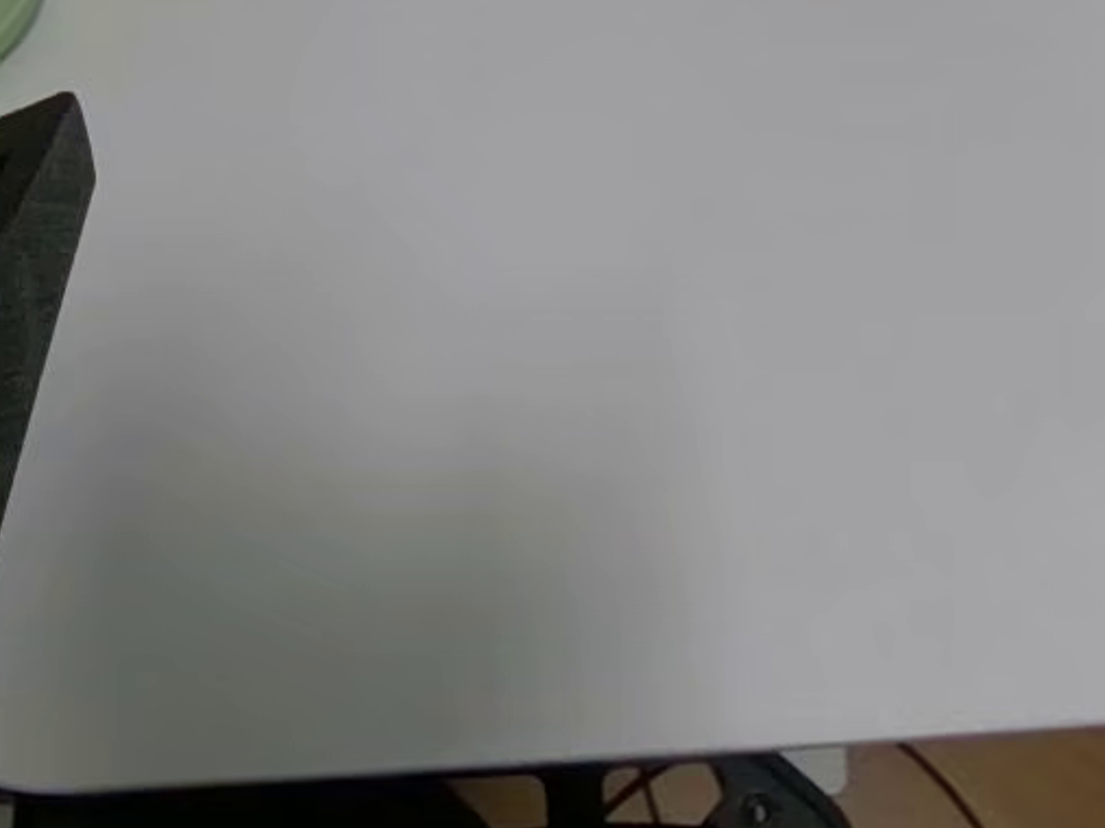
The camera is 319 millimetres above the tabletop.
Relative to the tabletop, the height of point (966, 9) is 0 millimetres.
